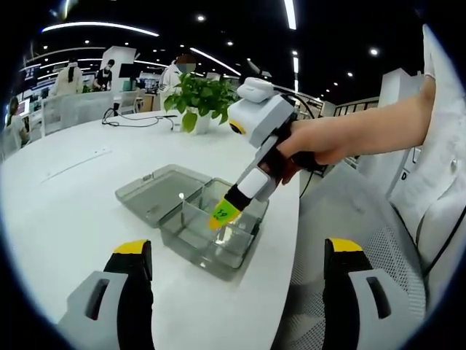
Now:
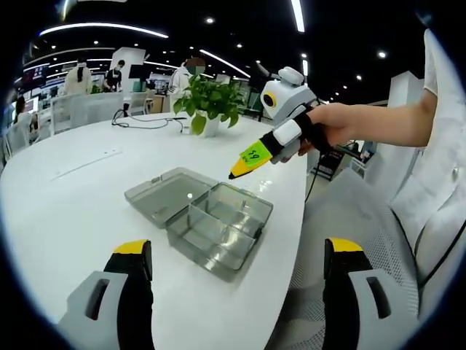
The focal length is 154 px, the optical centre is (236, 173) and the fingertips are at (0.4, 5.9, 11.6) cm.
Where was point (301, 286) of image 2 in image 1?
[301, 282]
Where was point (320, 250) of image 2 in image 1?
[319, 248]
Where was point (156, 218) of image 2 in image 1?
[149, 217]
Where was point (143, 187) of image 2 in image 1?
[134, 185]
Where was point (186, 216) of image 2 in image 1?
[180, 214]
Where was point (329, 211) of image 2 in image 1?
[324, 207]
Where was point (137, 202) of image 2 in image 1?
[129, 201]
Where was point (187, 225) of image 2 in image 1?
[181, 224]
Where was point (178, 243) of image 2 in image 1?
[173, 242]
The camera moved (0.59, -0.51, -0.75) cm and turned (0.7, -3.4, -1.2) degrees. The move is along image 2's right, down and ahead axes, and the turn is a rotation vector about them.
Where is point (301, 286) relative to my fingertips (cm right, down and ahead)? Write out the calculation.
In image 1: (301, 282)
Lens distortion: too large to triangulate
Estimated depth ≈ 18.1 cm
Right of the camera ≈ 10.4 cm
Down from the camera ≈ 18.2 cm
From the fingertips = (right, down, depth) − fingertips = (10.4, 18.2, 18.1) − (0.4, 5.9, 11.6) = (10.0, 12.3, 6.5) cm
Between the fingers? no
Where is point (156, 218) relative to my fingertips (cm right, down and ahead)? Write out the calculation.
In image 1: (149, 217)
Lens distortion: too large to triangulate
Estimated depth ≈ 20.4 cm
Right of the camera ≈ -12.1 cm
Down from the camera ≈ 6.8 cm
From the fingertips = (right, down, depth) − fingertips = (-12.1, 6.8, 20.4) − (0.4, 5.9, 11.6) = (-12.5, 0.9, 8.8) cm
Between the fingers? no
